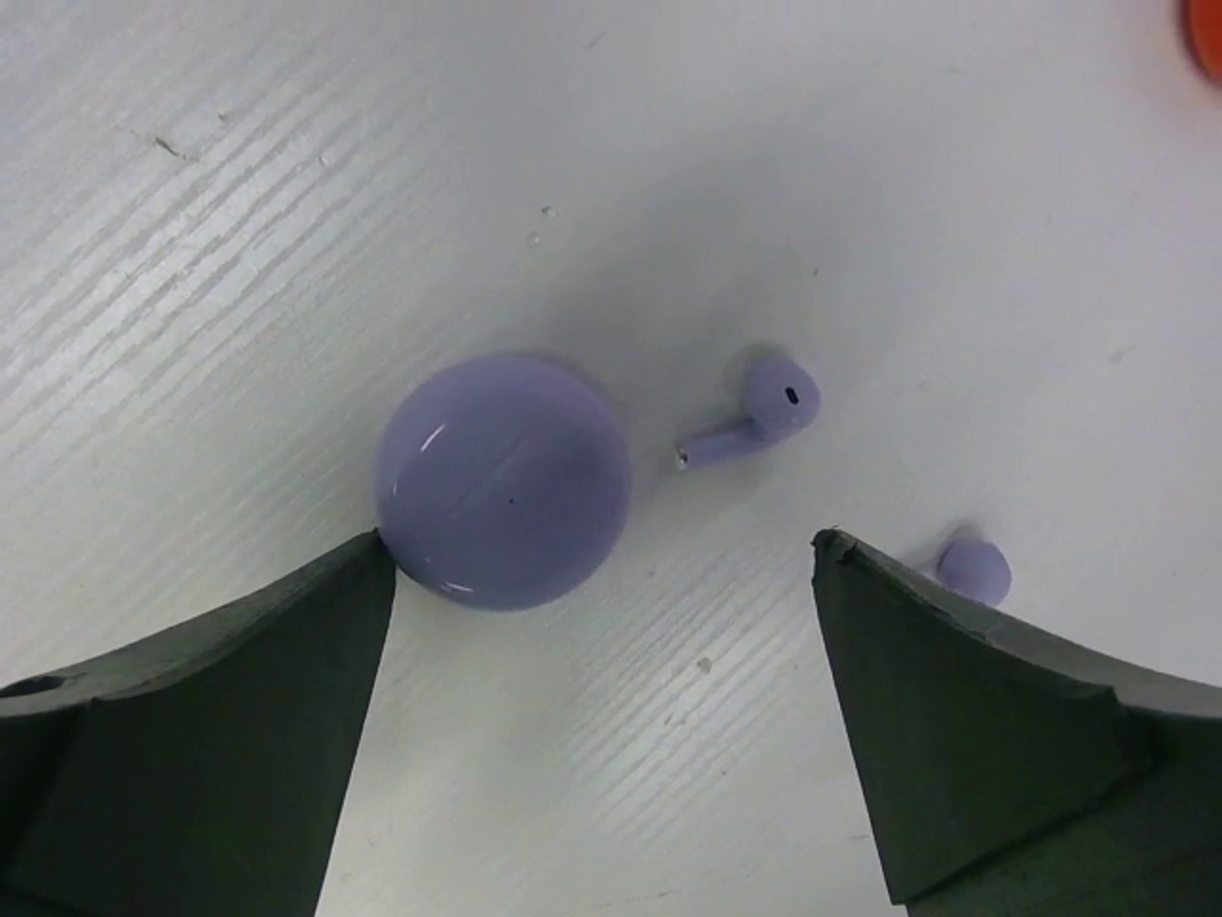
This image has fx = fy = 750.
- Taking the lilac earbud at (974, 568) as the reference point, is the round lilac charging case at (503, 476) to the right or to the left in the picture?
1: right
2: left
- 2
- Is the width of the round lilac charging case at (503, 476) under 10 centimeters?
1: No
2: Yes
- 2
